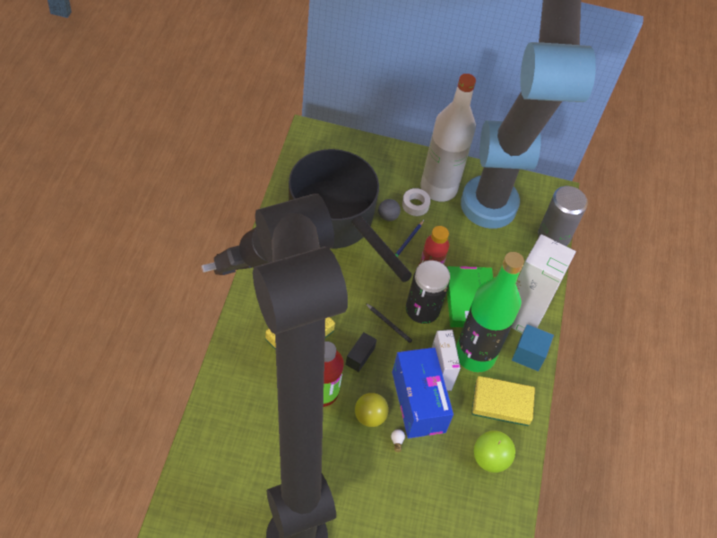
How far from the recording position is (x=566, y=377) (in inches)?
107.07

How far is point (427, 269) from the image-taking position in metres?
1.66

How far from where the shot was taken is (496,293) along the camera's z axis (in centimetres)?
151.7

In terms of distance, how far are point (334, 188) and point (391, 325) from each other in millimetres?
328

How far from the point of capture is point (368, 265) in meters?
1.80

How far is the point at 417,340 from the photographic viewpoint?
1718 mm

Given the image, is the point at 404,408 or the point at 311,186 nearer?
the point at 404,408

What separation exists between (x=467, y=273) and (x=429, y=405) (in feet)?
1.04

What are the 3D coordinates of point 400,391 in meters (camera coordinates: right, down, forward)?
(0.071, 0.209, 1.628)

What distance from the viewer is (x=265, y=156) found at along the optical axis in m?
3.06

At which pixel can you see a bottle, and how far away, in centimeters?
(490, 317), 154.2 centimeters

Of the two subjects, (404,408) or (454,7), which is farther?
(454,7)

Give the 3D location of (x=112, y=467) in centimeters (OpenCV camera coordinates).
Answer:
(-63.2, 51.0, 244.2)

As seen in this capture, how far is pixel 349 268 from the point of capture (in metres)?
1.79

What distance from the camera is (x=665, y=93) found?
11.169 feet

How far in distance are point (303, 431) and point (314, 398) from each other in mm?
67

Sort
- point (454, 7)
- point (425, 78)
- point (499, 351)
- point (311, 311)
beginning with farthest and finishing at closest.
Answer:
point (425, 78) → point (454, 7) → point (499, 351) → point (311, 311)

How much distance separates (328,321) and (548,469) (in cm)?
112.8
